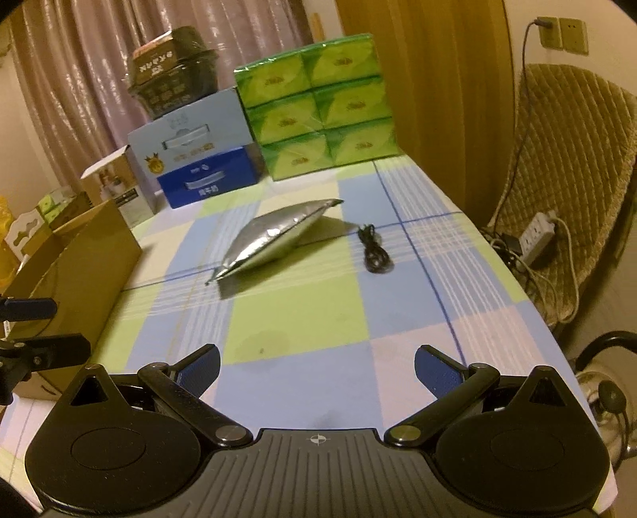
Point to the checked tablecloth, then give the depth in centimetres. Answer "skip" if you can't see it. (303, 319), 30cm
what depth is the power strip at
Use centimetres. Roughly is fine. Answer in a sentence. Answer "skip" if you can't see it. From the lens, the power strip is about 56cm away.
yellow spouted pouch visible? no
Give a pixel on an open cardboard box, and its distance along the optical axis in centimetres. Answer "skip" if you can't see it. (84, 259), 35cm
What distance is there between the spot at pixel (445, 342) and the silver foil pouch near (275, 237) in centimetres? Roughly is fine. Answer in a sentence. Answer "skip" if you can't see it. distance from the spot at pixel (445, 342) to the silver foil pouch near (275, 237) is roughly 22cm
